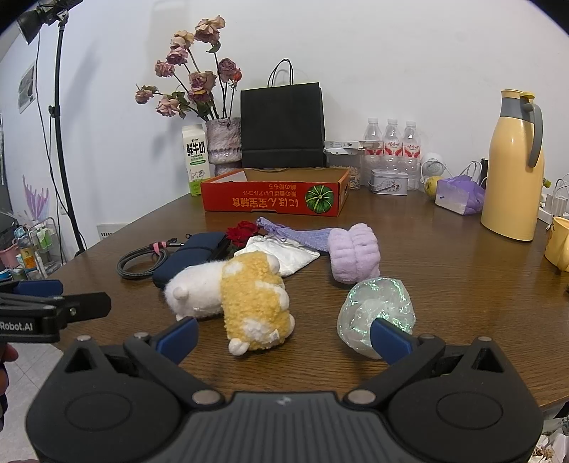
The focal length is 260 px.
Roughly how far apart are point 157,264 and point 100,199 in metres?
1.155

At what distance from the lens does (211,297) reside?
0.238 m

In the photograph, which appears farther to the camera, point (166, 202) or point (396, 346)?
point (166, 202)

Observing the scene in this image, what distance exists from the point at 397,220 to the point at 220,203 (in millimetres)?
393

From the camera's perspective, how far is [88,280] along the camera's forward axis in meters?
0.340

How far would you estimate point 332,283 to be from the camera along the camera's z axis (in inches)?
12.05

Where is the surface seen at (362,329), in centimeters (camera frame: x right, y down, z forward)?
(5.5, 5.2, 17.9)

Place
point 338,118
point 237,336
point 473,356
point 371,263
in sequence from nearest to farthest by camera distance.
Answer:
point 473,356 → point 237,336 → point 371,263 → point 338,118

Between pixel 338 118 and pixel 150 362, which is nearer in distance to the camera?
pixel 150 362

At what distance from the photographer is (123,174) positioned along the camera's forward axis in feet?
3.391

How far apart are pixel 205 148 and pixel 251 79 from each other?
297 millimetres

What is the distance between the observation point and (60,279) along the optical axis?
0.349 meters

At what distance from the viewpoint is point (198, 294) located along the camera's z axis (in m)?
0.236

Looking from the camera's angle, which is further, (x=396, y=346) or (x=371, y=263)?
(x=371, y=263)

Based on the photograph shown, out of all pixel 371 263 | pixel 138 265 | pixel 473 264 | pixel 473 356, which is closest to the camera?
pixel 473 356

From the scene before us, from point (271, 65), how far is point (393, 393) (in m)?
0.951

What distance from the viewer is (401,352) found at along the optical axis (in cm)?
9.4

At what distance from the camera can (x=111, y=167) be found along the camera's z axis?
103.1 centimetres

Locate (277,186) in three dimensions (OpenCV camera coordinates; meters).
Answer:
(-0.016, -0.146, 0.533)

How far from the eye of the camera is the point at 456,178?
54.2cm

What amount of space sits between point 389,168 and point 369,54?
39.4 cm

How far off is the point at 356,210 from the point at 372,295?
408 millimetres

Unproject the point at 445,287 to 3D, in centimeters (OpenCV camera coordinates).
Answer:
(19.4, 3.7, 27.8)
